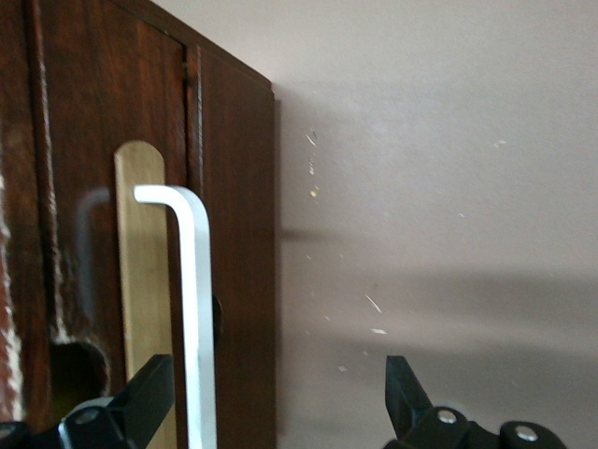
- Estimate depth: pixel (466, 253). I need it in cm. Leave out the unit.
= 26.4
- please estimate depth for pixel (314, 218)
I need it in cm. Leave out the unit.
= 30.2
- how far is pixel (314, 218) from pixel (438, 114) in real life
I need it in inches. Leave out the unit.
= 4.8
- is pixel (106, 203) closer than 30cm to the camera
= Yes
